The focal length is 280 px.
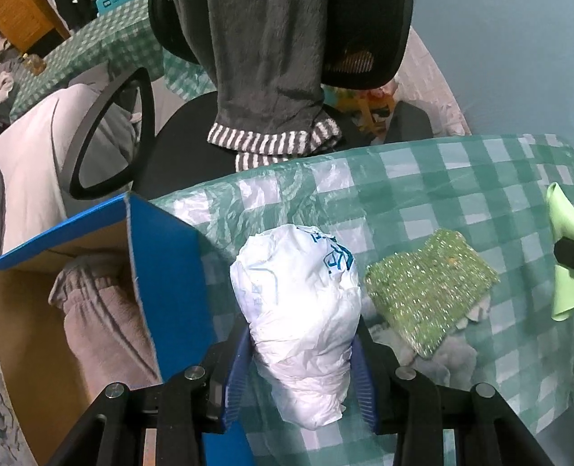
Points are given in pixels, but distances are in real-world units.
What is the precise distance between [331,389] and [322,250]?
2.26 inches

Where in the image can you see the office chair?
[372,14]

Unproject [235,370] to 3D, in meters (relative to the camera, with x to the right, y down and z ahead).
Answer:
(-0.017, 0.044, 0.081)

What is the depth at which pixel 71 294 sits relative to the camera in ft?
0.634

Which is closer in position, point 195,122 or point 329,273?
point 329,273

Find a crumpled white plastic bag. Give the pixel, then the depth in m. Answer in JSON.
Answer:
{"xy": [300, 306], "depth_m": 0.092}

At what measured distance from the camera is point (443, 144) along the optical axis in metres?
0.254

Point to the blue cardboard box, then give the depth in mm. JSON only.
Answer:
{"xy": [169, 270], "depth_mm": 176}

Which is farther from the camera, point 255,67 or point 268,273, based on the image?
point 255,67

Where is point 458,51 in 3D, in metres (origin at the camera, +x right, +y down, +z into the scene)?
(0.426, -0.475, 0.486)

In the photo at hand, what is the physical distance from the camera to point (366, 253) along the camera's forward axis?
238mm

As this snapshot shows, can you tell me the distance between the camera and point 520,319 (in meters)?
0.208

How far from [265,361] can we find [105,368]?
189 mm

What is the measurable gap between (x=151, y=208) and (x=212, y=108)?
46.4cm

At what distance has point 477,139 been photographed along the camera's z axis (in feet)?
0.828

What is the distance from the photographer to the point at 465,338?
0.212m

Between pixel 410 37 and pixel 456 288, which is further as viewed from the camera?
pixel 410 37

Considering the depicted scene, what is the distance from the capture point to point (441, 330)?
0.170 meters

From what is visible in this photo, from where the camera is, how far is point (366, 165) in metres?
0.253

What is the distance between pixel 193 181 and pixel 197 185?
0.877ft

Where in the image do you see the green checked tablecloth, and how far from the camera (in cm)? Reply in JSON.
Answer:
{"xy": [457, 189], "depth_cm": 24.3}
